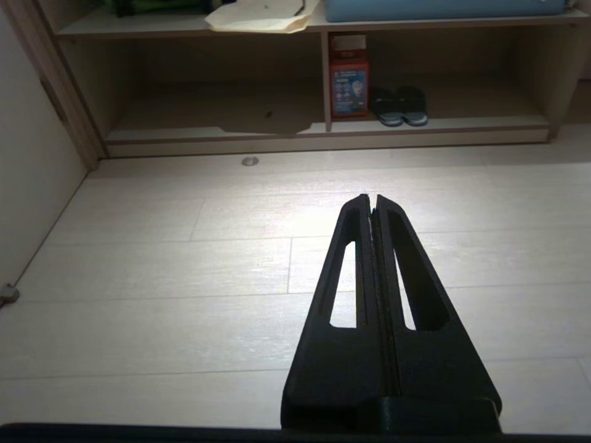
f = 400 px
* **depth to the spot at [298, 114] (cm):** 151.7
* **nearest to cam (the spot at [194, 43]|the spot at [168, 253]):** spot at [168, 253]
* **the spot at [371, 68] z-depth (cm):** 172.8
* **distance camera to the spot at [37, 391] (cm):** 87.5
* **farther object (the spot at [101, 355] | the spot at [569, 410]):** spot at [101, 355]
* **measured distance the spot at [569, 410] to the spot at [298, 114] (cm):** 122.3
